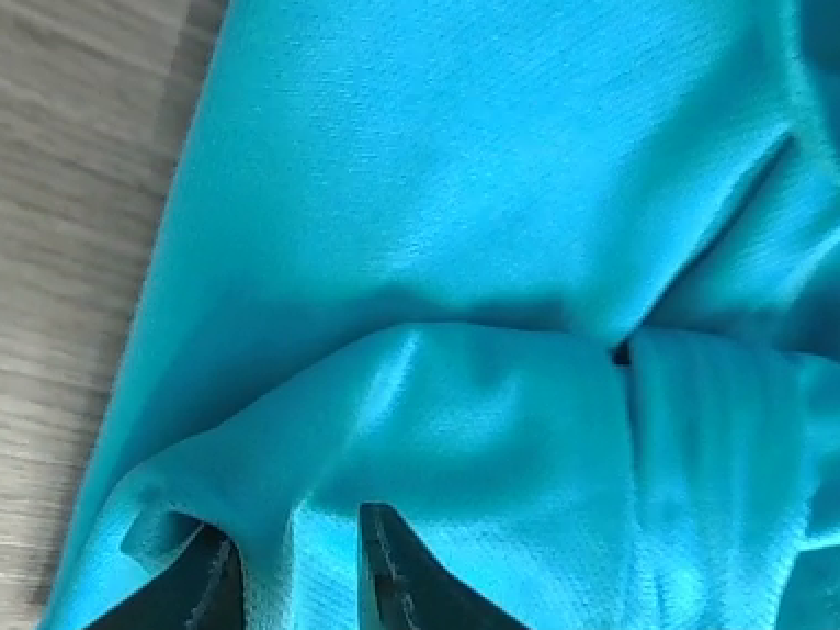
Input: In this picture, the turquoise cloth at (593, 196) is left of the gripper or right?
Output: right
Input: How far must I push the gripper forward so the fingertips line up with the turquoise cloth? Give it in m.
Output: 0.050 metres
